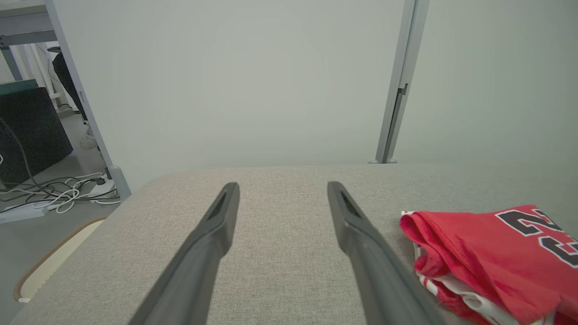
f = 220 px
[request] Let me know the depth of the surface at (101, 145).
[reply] 0.757 metres from the camera.
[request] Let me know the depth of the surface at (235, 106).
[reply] 0.721 metres from the camera.
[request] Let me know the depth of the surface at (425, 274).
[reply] 0.227 metres from the camera.
